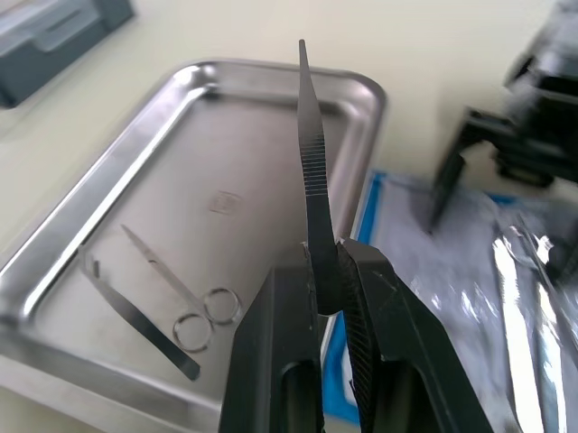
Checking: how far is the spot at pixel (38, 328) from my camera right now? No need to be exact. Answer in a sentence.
It's 22 cm away.
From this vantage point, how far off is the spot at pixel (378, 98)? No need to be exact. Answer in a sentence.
I'd say 29 cm.
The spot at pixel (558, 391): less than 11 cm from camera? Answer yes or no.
No.
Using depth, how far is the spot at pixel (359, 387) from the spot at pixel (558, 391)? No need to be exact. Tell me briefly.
Approximately 16 cm.
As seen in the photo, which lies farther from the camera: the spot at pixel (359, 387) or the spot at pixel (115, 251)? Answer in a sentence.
The spot at pixel (115, 251) is the farther one.
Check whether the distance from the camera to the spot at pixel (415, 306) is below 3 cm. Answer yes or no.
No.
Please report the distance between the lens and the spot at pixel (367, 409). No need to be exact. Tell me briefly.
Somewhere near 6 cm.
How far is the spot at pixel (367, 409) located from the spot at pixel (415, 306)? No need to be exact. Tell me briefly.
Around 2 cm, point to point.
